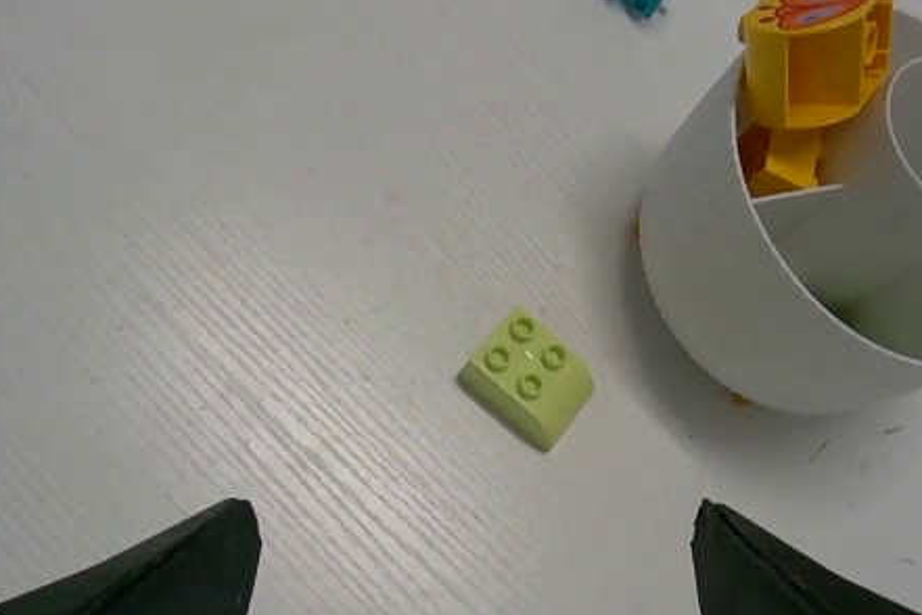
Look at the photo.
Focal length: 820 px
how far do the fingers have to go forward to get to the green brick at pixel (x=523, y=375)
Use a full sentence.
The remaining forward travel before the fingers are even with the green brick at pixel (x=523, y=375) is 12.9 cm.
Looking at the image, does the green brick at pixel (x=523, y=375) sit to the right of the end effector?
Yes.
